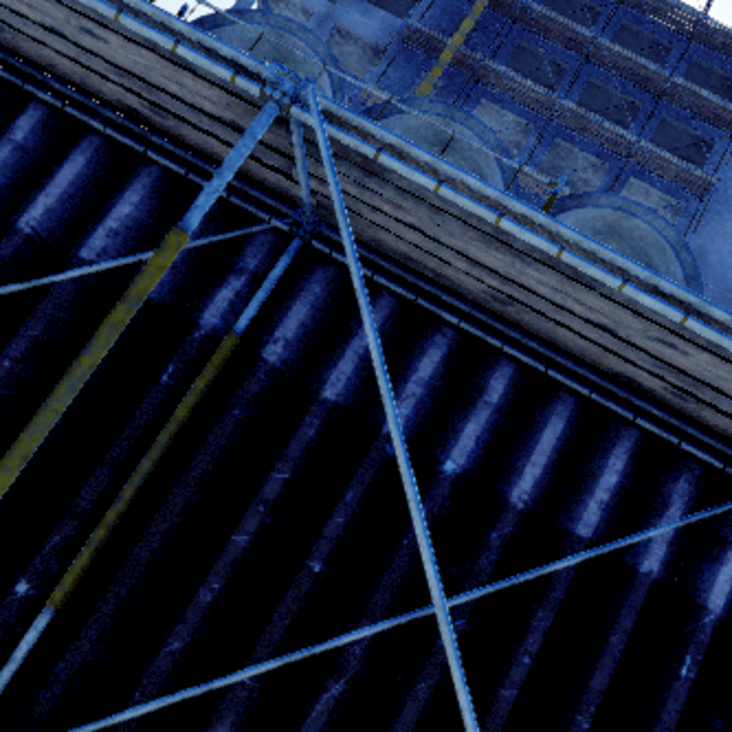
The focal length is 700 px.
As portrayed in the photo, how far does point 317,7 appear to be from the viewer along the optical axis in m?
35.1

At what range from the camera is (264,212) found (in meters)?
5.20

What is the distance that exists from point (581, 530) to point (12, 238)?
4500 millimetres

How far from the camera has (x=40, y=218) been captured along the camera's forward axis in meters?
5.32

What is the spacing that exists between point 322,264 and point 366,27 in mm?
33472

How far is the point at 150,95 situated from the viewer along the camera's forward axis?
16.0 ft

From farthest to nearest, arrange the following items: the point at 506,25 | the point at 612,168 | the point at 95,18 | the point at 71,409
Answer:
the point at 506,25
the point at 612,168
the point at 71,409
the point at 95,18

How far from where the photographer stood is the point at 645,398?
16.2 feet

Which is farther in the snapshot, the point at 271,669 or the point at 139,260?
the point at 139,260

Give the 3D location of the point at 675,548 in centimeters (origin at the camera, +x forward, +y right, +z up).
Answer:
(472, 218, -128)

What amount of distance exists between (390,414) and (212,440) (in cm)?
204

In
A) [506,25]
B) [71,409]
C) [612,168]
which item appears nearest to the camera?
[71,409]

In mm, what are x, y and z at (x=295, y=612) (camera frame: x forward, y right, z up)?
(4535, -439, -1589)

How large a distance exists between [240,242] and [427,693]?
3.43 m

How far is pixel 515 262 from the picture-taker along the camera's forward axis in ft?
13.6

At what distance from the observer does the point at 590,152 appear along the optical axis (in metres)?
33.0

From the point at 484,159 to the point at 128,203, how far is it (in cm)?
304

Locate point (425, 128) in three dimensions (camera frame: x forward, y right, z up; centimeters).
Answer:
(647, 56, 216)

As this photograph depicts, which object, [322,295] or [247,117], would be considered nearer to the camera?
[247,117]

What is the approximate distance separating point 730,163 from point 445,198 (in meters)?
34.8

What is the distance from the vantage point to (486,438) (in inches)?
194

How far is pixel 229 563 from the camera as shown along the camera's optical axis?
462cm
